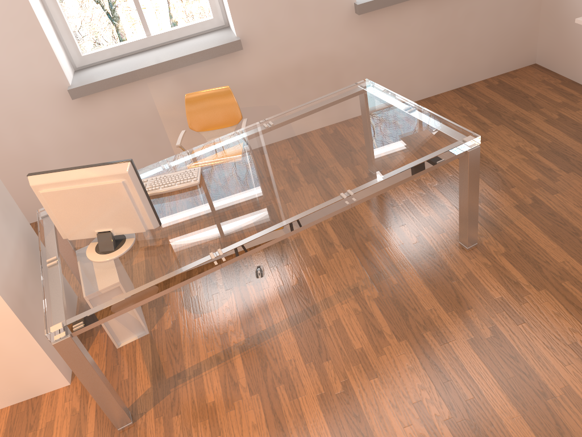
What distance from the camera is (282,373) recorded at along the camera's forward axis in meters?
2.59

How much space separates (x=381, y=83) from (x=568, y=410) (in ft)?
10.1

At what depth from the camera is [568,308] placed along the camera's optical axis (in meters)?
2.55

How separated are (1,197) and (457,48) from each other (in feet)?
12.3

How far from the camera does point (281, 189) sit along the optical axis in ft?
8.41

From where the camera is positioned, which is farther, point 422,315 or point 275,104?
point 275,104

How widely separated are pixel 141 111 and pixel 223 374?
2.31 metres

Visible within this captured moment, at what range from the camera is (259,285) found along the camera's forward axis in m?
3.13

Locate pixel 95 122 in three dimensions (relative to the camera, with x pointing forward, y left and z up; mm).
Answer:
(3970, 1538, 754)

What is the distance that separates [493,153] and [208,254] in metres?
2.47

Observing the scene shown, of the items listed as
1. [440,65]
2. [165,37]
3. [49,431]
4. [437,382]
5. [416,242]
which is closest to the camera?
[437,382]

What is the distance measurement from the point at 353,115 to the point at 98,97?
2059 millimetres

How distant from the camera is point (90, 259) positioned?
2.40 meters

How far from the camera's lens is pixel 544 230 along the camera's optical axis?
9.88ft

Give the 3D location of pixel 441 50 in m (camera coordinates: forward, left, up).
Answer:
(4.42, -1.32, 1.47)

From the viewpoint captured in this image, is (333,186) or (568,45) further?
(568,45)

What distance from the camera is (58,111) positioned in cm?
385

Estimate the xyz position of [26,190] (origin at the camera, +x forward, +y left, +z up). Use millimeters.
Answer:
(4128, 2167, 226)

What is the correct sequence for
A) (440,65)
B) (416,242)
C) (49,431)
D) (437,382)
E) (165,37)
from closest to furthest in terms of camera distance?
(437,382) → (49,431) → (416,242) → (165,37) → (440,65)

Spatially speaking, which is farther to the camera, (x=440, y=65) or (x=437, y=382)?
(x=440, y=65)

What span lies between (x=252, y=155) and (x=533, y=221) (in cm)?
176

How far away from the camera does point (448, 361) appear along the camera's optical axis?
245 cm

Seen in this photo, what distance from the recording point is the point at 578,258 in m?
2.79
